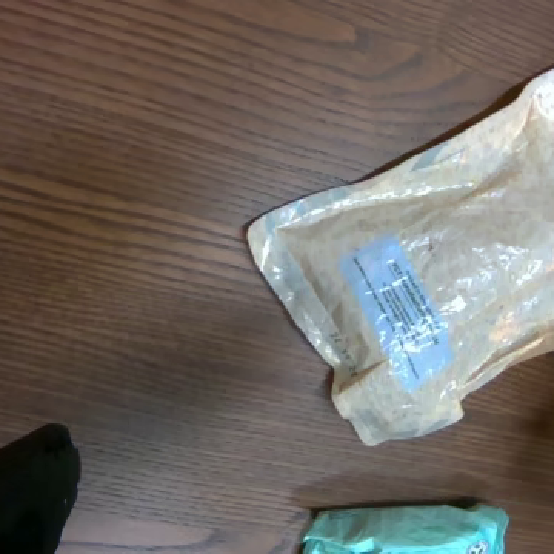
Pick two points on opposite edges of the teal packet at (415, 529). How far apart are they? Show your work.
True span ~ 11.3 cm
Opposite edges: (310, 529), (505, 529)
Span in the image = 505 - 310 = 195 px
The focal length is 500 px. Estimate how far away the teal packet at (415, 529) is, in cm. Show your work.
Depth = focal length * true span / span in the image = 500 * 11.3 / 195 = 29.0 cm
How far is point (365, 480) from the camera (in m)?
0.29
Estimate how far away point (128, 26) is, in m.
0.25
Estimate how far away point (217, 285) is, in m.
0.26
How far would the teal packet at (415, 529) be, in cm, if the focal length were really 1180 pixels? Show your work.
Depth = focal length * true span / span in the image = 1180 * 11.3 / 195 = 68.4 cm
